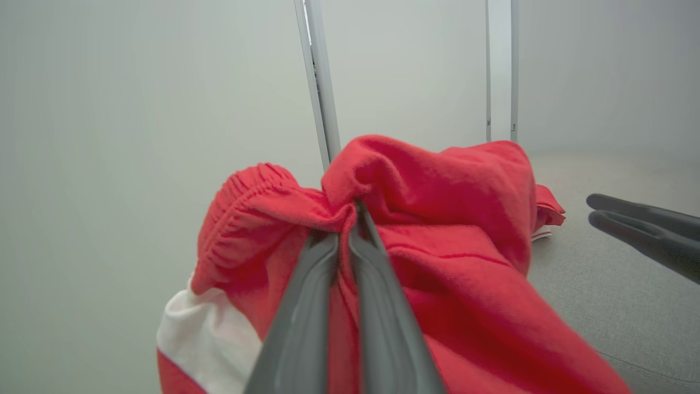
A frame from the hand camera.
The distance between the lens and the fabric at pixel (438, 229) is 3.9 in.
From where the picture was taken, the point at (149, 191) is about 20.1 in away.
Checking the point at (468, 207) against the point at (88, 197), the one with less depth is the point at (468, 207).
Judging by eye, the point at (302, 107) is 27.9 in from the camera.
Depth-wise, of the point at (287, 15) and the point at (60, 336), the nearer is the point at (60, 336).
The camera's distance to the point at (218, 53) comes out to 22.0 in.
The real-world distance between the fabric at pixel (438, 229) and the point at (287, 15) is approximately 28.5 in.
